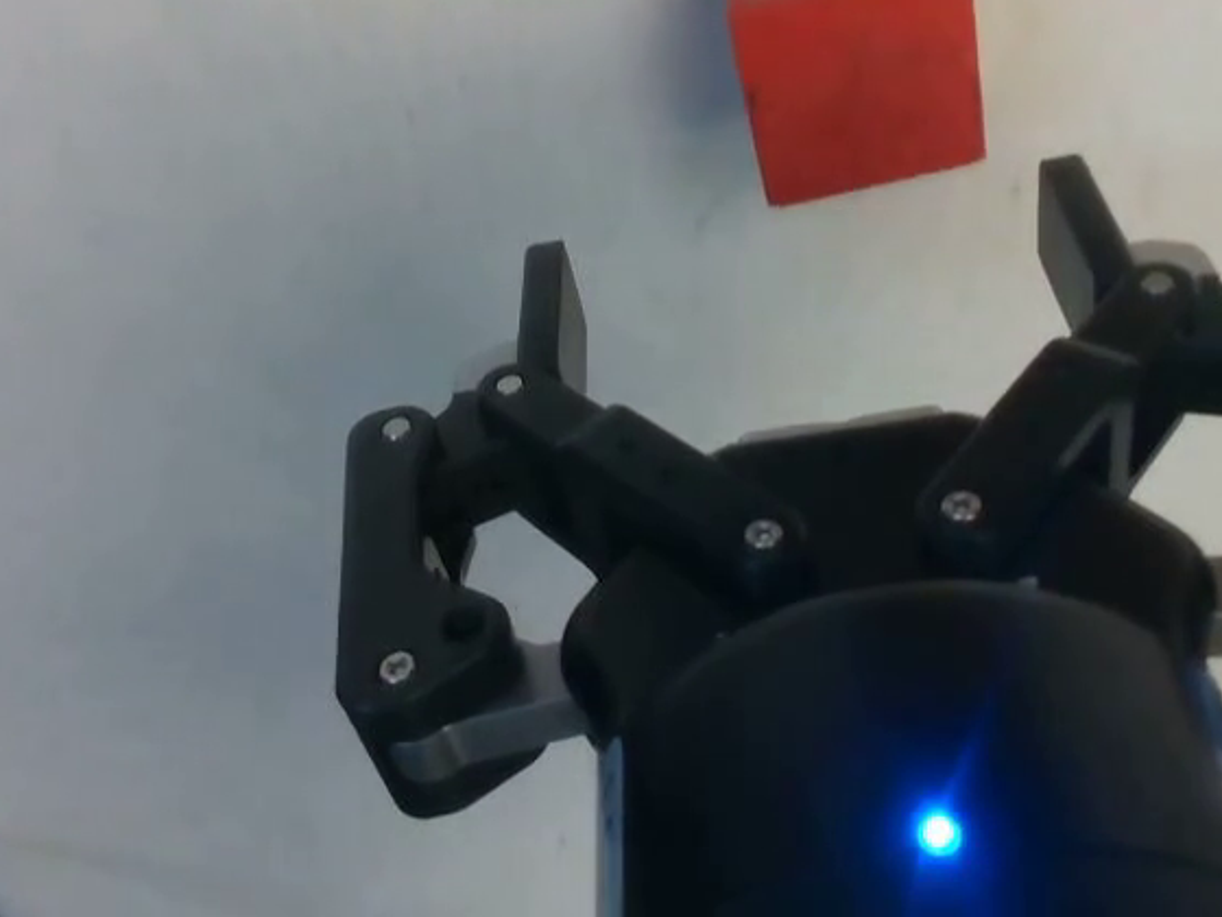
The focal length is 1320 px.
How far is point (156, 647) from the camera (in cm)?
46.5
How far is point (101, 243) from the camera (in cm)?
36.4
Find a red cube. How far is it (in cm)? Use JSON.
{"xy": [849, 38], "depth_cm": 27.8}
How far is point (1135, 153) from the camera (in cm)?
35.3
